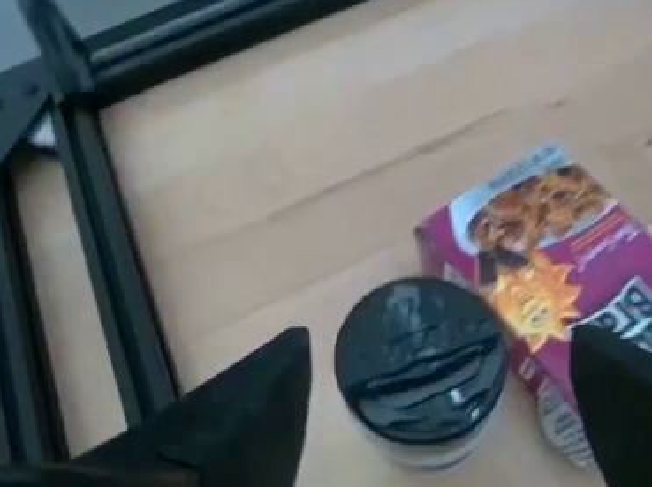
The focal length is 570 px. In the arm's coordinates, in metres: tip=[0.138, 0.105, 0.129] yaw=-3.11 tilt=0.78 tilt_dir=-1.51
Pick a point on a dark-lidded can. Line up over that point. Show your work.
Dark-lidded can: pixel (417, 371)
Going straight down, the gripper lands at: (430, 394)
Gap right in the picture ~ -0.004 m
Gap up in the picture ~ 0.006 m
Picture right, in the arm's axes = (cos(yaw), sin(yaw)) = (cos(-3.11), sin(-3.11)) = (-1.000, -0.032)
Picture up, in the arm's axes = (-sin(yaw), cos(yaw)) = (0.032, -1.000)
Move = gap right * picture right + gap up * picture up = -0.004 * (-1.000, -0.032) + 0.006 * (0.032, -1.000) = (0.004, -0.006) m
Goal = tip + move = (0.138, 0.105) + (0.004, -0.006) = (0.142, 0.099) m
Length of the move = sqrt(0.004**2 + (-0.006)**2) = 0.007 m
Lined up before the move (within 0.02 m)? 0.007 < 0.02, so yes
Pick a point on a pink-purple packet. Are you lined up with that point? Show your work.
Pink-purple packet: pixel (591, 304)
Going straight down, the gripper lands at: (430, 394)
Gap right in the picture ~ 0.064 m
Gap up in the picture ~ 0.042 m
Picture right, in the arm's axes = (cos(yaw), sin(yaw)) = (cos(-3.11), sin(-3.11)) = (-1.000, -0.032)
Picture up, in the arm's axes = (-sin(yaw), cos(yaw)) = (0.032, -1.000)
Move = gap right * picture right + gap up * picture up = 0.064 * (-1.000, -0.032) + 0.042 * (0.032, -1.000) = (-0.063, -0.044) m
Goal = tip + move = (0.138, 0.105) + (-0.063, -0.044) = (0.075, 0.061) m
Length of the move = sqrt((-0.063)**2 + (-0.044)**2) = 0.077 m
Lined up (within 0.02 m)? 0.077 >= 0.02, so no
